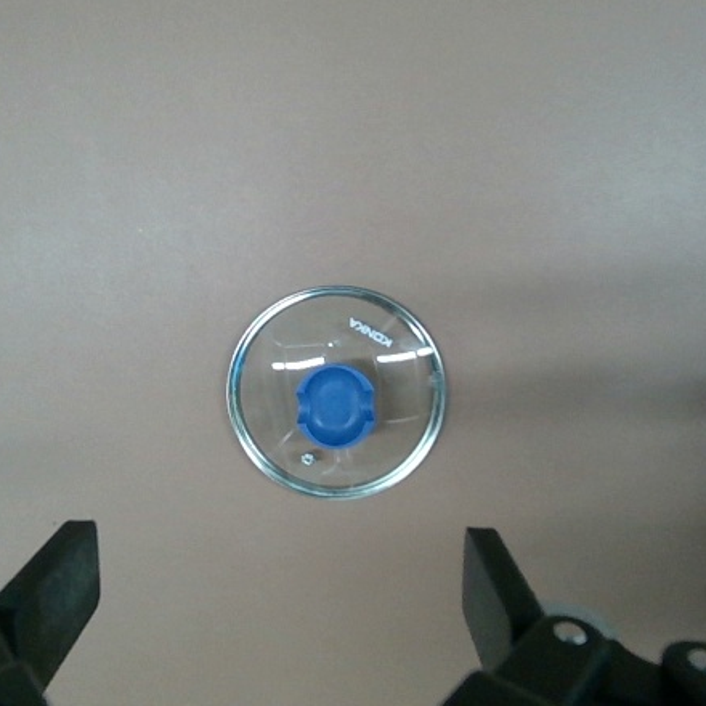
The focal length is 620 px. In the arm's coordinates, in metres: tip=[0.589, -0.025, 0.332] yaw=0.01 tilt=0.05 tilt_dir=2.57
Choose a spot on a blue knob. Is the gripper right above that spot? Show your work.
Blue knob: pixel (336, 393)
Where the gripper would land: (322, 390)
Offset right in the image: about 0.009 m
Offset up in the image: about -0.003 m
Image right, in the arm's axes = (cos(yaw), sin(yaw)) = (cos(0.01), sin(0.01)) = (1.000, 0.010)
Image up, in the arm's axes = (-sin(yaw), cos(yaw)) = (-0.010, 1.000)
Move = offset right * image right + offset up * image up = 0.009 * (1.000, 0.010) + (-0.003) * (-0.010, 1.000) = (0.009, -0.003) m
Goal = tip + move = (0.589, -0.025) + (0.009, -0.003) = (0.598, -0.028) m
Distance to move = sqrt(0.009^2 + (-0.003)^2) = 0.009 m
Lined up (within 0.02 m)? 0.009 < 0.02, so yes
